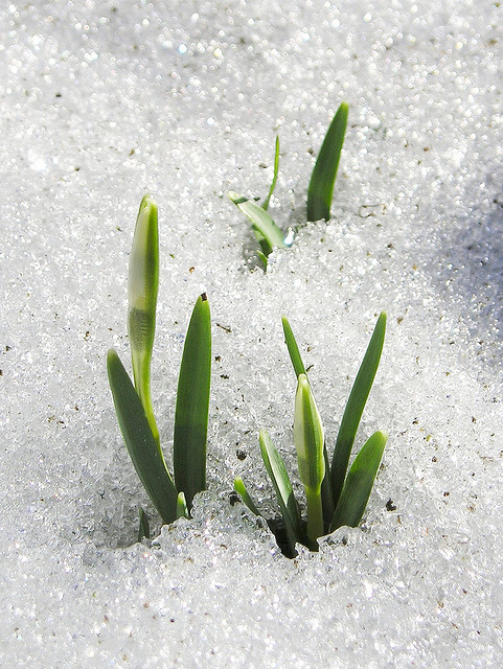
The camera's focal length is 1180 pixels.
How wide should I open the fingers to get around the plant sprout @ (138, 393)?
roughly 24 millimetres
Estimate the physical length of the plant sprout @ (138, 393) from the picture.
roughly 80 millimetres
